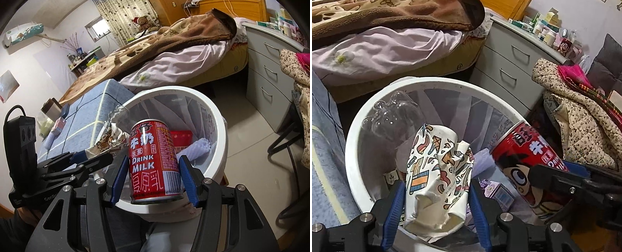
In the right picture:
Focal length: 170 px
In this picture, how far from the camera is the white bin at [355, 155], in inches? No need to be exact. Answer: Roughly 5 in from the viewpoint.
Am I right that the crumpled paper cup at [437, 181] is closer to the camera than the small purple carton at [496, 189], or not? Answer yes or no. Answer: Yes
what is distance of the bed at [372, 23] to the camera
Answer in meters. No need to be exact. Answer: The bed at [372, 23] sits about 0.44 m away.
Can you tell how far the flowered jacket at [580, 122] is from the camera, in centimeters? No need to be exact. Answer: 44 cm or so.
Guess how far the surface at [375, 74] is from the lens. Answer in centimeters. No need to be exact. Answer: The depth is 46 cm.
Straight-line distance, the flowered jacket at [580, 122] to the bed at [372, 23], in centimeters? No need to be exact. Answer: 72 cm or so.
